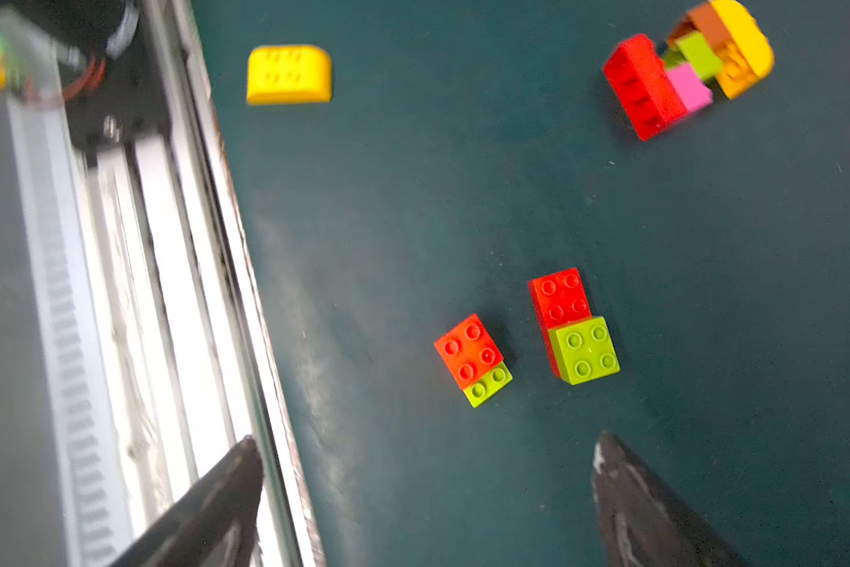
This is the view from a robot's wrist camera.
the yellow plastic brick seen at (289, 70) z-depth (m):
0.304
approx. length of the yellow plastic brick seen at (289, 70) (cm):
6.3
